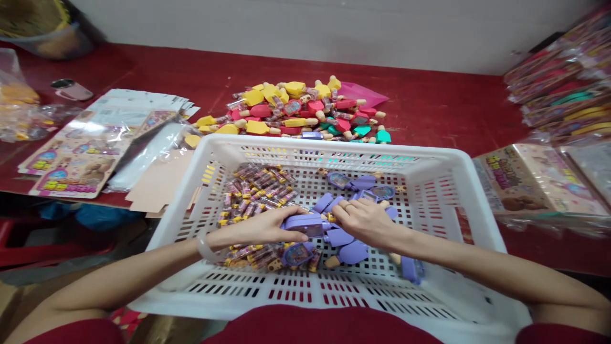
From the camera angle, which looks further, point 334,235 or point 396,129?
point 396,129

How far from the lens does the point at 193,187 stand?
1.073ft

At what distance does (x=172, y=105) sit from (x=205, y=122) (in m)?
0.20

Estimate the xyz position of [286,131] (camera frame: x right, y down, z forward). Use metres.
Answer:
(-0.052, -0.195, 0.535)

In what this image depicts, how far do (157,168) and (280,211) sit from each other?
51.8 centimetres

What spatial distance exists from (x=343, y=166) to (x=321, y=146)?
6.37 inches

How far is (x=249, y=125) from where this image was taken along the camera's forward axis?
50.1 cm

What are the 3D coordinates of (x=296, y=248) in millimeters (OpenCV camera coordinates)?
(-11, 250, 374)

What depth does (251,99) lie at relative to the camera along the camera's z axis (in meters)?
0.52

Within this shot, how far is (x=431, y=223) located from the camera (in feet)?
1.27

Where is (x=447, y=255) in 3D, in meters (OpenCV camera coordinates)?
(0.202, 0.152, 0.207)

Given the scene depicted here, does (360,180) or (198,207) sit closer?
(198,207)

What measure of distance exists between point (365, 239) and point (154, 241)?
0.36 m

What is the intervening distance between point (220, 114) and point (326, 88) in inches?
18.13

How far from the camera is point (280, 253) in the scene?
391mm

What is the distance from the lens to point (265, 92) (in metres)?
0.49

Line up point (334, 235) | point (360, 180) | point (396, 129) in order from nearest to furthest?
point (334, 235), point (360, 180), point (396, 129)

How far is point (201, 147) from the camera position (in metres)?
0.33

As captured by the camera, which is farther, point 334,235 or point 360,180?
point 360,180

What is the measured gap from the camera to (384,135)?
59.1 centimetres

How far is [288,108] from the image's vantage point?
1.744 ft

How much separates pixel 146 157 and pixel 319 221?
64.5 cm

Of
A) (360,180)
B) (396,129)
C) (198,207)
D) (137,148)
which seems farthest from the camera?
(396,129)
